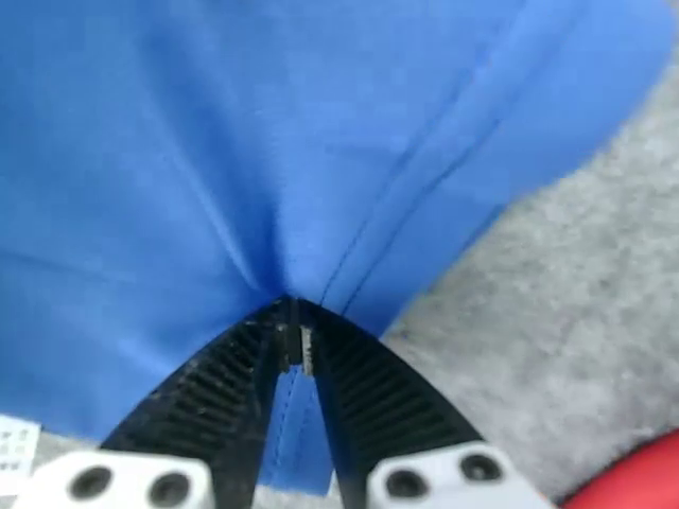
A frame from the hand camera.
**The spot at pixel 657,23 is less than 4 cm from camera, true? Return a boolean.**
false

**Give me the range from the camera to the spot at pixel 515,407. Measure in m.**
About 0.138 m.

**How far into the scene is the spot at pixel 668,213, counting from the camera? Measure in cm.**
Approximately 10.5 cm.

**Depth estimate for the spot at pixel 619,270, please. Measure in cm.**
11.4 cm or so.

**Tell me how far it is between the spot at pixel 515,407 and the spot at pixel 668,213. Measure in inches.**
About 2.6 in apart.

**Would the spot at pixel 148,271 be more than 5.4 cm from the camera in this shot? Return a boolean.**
true

